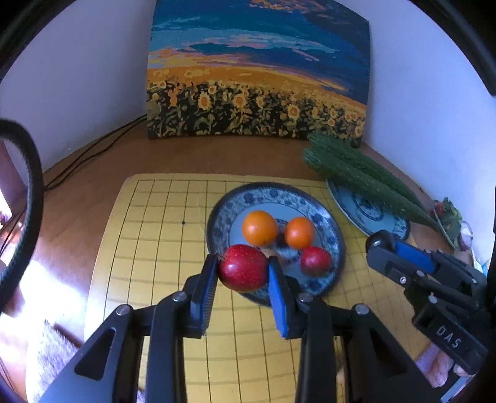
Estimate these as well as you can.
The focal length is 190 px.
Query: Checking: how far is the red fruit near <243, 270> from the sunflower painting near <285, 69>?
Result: Straight line: 14in.
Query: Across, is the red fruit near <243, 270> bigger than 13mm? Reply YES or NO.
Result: YES.
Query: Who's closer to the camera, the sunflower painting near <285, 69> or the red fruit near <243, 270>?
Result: Should be the red fruit.
